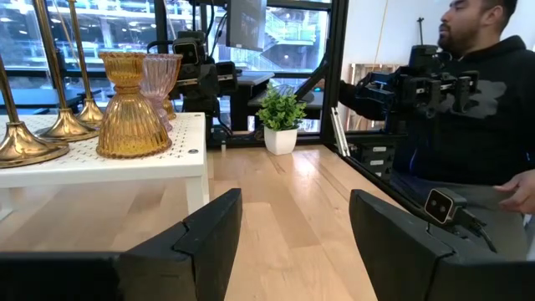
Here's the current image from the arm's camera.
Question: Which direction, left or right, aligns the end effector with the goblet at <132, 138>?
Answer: left

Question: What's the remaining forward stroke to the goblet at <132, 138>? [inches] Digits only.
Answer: 5.7

